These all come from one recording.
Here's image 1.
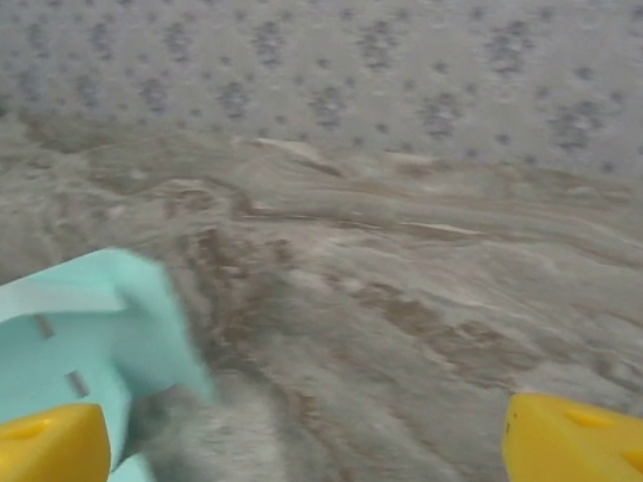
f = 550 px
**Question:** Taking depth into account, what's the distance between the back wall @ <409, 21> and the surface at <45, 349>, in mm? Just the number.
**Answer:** 388

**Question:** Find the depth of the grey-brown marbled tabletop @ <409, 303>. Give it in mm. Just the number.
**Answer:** 366

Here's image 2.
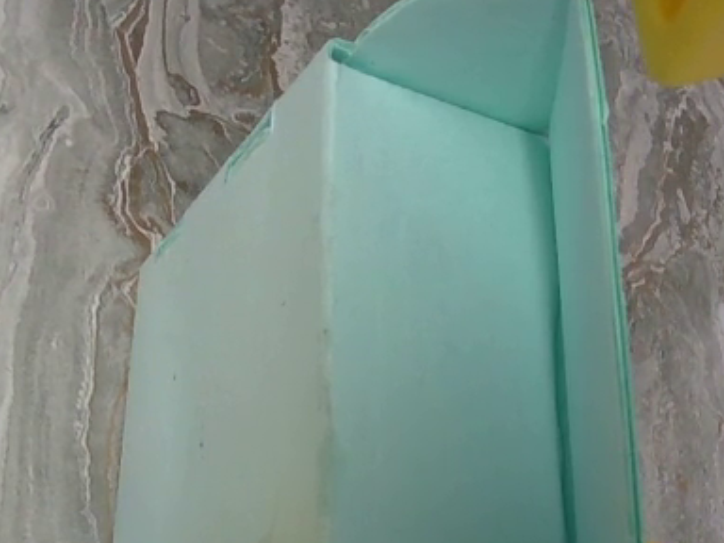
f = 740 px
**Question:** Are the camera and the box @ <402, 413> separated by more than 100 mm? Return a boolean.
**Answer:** false

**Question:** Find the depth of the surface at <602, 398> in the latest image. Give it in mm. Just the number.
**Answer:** 76

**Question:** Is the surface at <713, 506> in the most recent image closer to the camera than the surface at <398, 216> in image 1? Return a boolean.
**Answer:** true

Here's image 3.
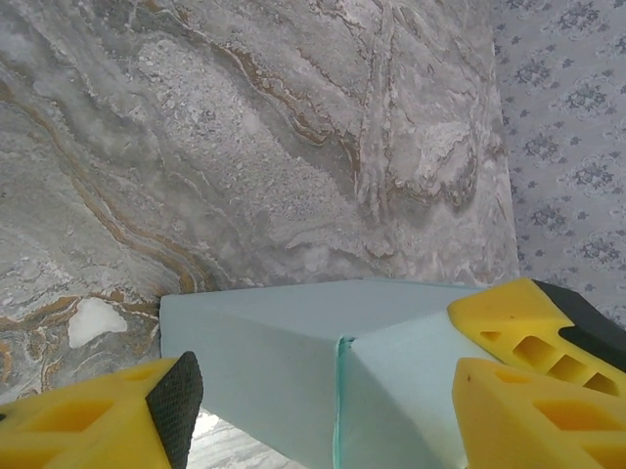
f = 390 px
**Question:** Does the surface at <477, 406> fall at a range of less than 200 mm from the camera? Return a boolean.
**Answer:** true

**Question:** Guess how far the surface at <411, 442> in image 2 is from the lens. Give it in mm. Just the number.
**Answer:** 79

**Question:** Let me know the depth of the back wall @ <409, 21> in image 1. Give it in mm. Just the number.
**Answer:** 472

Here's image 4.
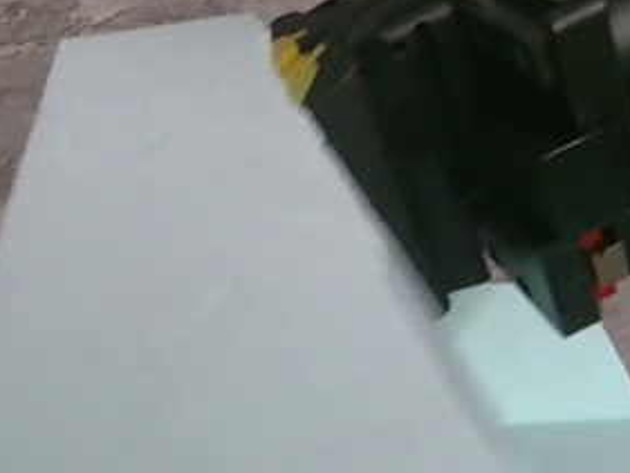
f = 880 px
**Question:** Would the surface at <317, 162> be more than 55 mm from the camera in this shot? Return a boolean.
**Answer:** true

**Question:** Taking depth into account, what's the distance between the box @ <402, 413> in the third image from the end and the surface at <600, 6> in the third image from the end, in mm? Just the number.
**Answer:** 302

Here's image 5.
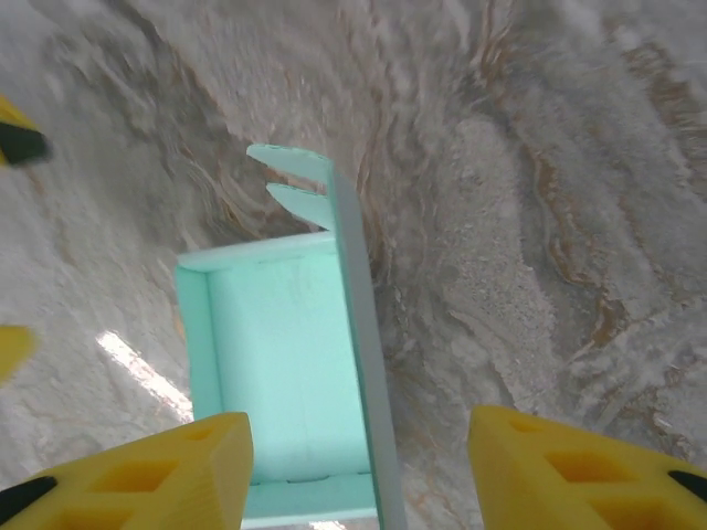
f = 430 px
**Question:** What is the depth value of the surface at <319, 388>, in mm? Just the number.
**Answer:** 275

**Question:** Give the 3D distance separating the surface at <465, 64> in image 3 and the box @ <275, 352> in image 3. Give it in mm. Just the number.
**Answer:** 465

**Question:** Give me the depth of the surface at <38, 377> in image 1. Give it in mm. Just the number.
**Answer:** 250

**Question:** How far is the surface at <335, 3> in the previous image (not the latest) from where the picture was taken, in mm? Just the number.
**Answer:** 203

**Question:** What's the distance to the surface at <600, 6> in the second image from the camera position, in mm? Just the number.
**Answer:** 329

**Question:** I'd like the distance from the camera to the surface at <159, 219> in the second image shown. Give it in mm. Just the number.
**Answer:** 186

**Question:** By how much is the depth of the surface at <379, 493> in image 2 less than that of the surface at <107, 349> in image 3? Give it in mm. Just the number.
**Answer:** 78

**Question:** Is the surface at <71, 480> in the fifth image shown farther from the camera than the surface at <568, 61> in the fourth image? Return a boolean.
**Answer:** false

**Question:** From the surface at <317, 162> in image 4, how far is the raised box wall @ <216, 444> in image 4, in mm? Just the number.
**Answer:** 52

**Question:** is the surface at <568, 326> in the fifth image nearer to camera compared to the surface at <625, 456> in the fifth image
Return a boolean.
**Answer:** false

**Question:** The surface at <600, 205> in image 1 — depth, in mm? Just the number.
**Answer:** 429

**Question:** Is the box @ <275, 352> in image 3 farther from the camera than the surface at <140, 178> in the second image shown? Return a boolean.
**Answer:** false

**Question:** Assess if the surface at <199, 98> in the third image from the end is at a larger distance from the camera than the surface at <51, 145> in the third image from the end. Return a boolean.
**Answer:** true

